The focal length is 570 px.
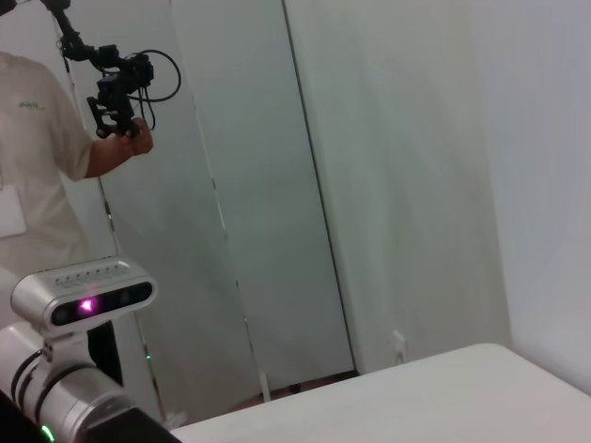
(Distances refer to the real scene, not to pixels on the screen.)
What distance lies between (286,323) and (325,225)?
393mm

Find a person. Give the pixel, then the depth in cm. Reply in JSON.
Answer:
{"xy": [40, 156], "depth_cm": 120.0}

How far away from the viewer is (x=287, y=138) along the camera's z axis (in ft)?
6.266

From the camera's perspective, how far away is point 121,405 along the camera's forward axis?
374 mm

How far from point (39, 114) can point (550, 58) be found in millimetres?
1002

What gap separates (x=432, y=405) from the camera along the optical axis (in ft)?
2.228

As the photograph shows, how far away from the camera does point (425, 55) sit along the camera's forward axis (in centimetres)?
114.6

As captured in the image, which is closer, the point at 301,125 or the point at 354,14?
the point at 354,14

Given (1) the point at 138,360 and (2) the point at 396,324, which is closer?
(2) the point at 396,324

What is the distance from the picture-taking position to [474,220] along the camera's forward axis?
3.632 ft

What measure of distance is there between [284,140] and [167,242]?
541 mm

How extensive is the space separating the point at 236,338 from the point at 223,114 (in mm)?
810

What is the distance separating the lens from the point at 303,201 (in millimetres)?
1960

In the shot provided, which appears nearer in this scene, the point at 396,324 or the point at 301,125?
the point at 396,324

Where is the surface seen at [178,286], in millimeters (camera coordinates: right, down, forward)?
(-414, 233, 2030)

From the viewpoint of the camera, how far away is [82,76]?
5.996ft

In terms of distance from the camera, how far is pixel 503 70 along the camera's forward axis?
671mm

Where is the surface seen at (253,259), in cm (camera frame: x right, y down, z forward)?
(-15.0, 13.5, 201.3)
